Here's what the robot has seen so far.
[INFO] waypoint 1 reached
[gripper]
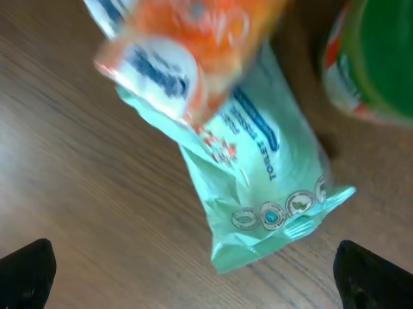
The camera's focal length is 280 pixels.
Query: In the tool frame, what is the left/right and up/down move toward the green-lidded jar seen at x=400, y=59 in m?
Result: 0.059 m to the right, 0.063 m up.
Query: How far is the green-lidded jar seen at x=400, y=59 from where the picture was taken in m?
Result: Approximately 0.077 m.
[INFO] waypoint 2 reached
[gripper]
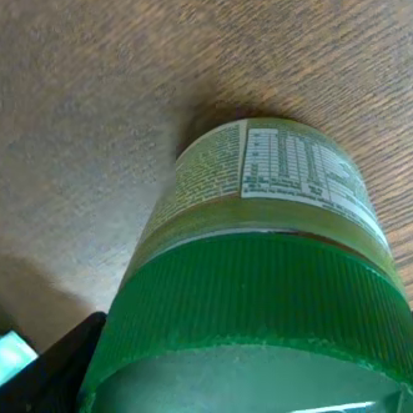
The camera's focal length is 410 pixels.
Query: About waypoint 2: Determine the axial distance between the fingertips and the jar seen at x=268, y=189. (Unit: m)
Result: Approximately 0.008 m.
